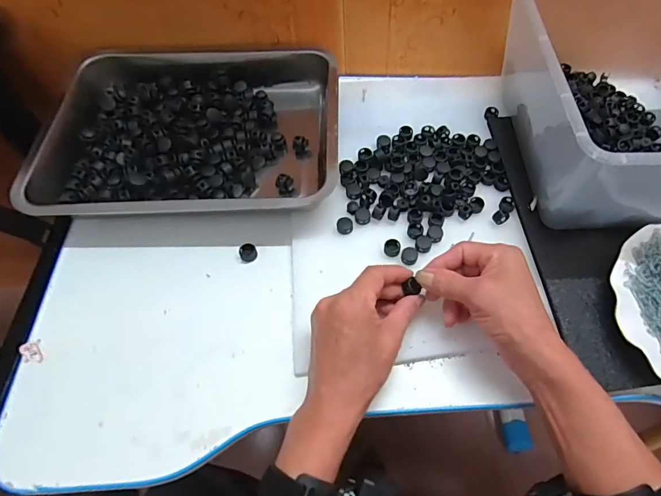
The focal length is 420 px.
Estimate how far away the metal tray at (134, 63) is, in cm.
47.6
